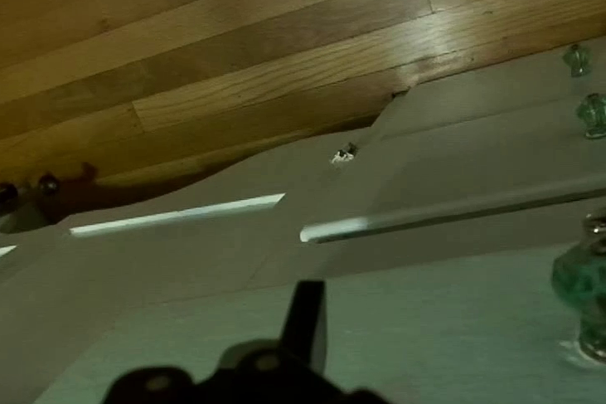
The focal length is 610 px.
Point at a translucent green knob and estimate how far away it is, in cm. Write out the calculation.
Location: (597, 104)
Endpoints: (592, 137), (598, 94)
Apparent size = sqrt((598 - 592)^2 + (137 - 94)^2) = 43 px
Real size ≈ 3.2 cm
Distance = focal length * real size / apparent size = 610 * 3.2 / 43 = 45.4 cm
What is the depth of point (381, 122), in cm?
72.9
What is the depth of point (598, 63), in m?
0.644
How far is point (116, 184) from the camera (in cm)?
108.7
